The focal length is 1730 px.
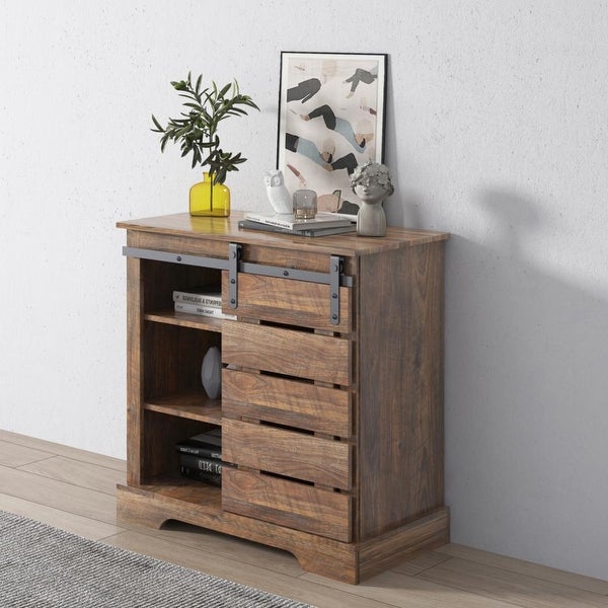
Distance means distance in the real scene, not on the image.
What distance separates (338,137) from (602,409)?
109 cm

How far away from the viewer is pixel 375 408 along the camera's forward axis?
4359 millimetres

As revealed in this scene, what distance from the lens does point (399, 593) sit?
4.29m

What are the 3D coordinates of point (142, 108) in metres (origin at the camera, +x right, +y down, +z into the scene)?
(-0.52, -0.63, 5.55)

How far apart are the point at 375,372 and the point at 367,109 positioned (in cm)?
81

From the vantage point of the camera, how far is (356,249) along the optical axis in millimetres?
4171

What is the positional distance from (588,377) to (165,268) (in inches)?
52.7

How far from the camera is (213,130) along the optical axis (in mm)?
5015

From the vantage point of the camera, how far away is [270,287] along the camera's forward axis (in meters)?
4.43

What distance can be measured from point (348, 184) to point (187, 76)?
794mm

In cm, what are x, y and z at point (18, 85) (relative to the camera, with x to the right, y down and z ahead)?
(-99, -76, 602)

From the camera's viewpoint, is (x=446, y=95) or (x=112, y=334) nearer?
(x=446, y=95)

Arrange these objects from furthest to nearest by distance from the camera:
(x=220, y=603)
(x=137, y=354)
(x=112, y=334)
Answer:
1. (x=112, y=334)
2. (x=137, y=354)
3. (x=220, y=603)

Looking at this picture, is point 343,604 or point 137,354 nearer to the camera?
point 343,604

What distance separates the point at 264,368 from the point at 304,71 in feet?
3.06

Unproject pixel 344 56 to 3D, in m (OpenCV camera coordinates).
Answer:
(0.11, -0.68, 4.78)

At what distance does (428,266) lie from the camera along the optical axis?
15.0 ft

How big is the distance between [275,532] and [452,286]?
0.82 meters

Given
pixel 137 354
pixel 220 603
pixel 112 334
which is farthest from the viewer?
pixel 112 334

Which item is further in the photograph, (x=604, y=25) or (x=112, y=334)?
(x=112, y=334)

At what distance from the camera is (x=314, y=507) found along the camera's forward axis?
4.42 meters

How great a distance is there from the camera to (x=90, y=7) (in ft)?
18.6

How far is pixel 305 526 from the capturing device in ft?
14.6
